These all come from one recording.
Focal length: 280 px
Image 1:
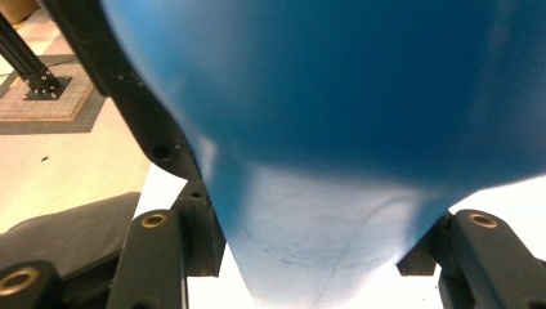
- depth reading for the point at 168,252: 6.1 cm
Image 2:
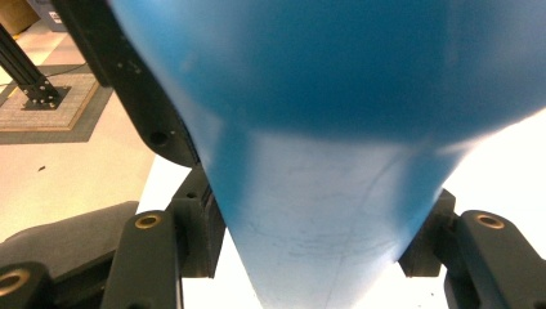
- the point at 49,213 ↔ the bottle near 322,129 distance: 137.4 cm
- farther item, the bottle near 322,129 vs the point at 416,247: The point at 416,247
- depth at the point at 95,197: 111.1 cm
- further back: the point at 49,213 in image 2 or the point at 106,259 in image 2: The point at 49,213 in image 2
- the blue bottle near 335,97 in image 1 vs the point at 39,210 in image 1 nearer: The blue bottle near 335,97 in image 1
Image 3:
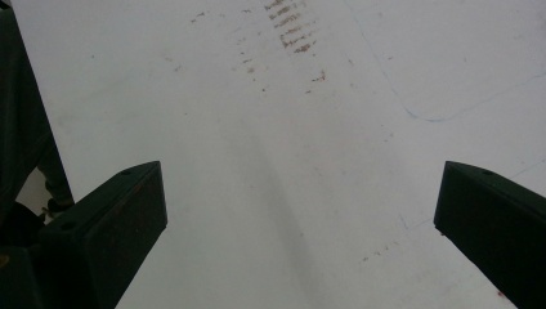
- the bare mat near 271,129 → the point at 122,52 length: 15.8 cm
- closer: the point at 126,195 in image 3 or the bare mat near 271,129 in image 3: The point at 126,195 in image 3
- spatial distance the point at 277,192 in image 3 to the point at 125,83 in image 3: 17.2 cm
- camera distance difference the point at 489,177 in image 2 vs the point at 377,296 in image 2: 7.5 cm
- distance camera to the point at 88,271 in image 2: 6.3 cm
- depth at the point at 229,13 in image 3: 27.3 cm
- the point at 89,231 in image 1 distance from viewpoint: 37.5 cm
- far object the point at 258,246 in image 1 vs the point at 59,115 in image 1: The point at 59,115 in image 1
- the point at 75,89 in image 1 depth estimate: 143.9 cm
